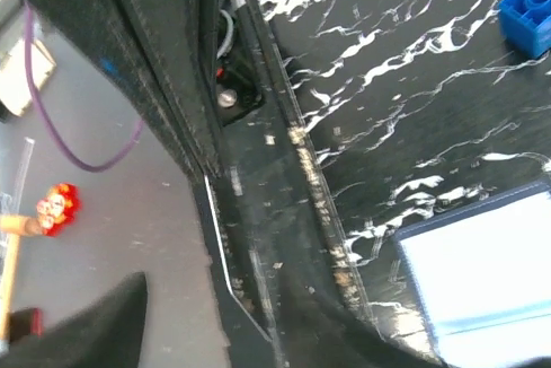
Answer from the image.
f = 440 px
[request] How distant is the small blue brick from the gripper fingertips?
(A) 0.285 m
(B) 0.086 m
(C) 0.047 m
(D) 0.157 m
[reply] A
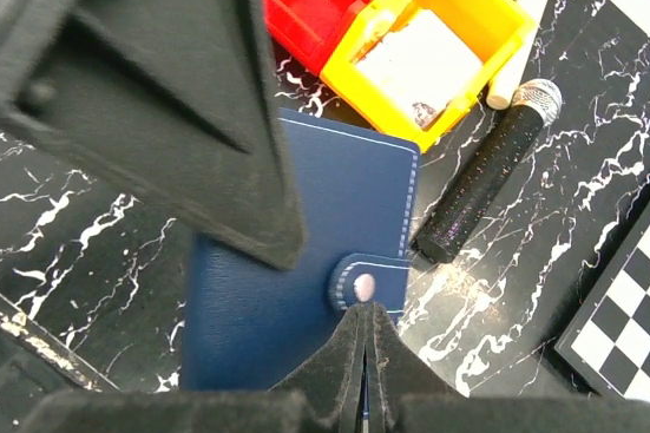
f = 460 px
[request] How distant is the checkerboard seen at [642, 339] from the gripper fingertips?
(A) 0.203 m
(B) 0.424 m
[reply] B
